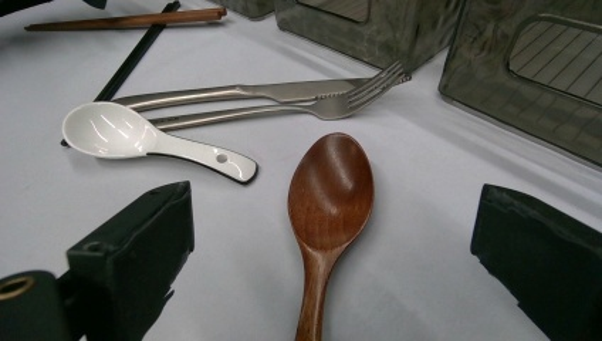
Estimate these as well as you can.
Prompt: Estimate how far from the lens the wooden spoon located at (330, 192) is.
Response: 15.1 centimetres

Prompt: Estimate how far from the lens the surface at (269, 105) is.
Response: 21.2 centimetres

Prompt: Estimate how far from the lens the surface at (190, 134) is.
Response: 20.9 centimetres

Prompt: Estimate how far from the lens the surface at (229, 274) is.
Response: 14.1 centimetres

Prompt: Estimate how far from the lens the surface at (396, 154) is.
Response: 17.7 centimetres

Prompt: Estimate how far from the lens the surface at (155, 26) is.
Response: 33.4 centimetres

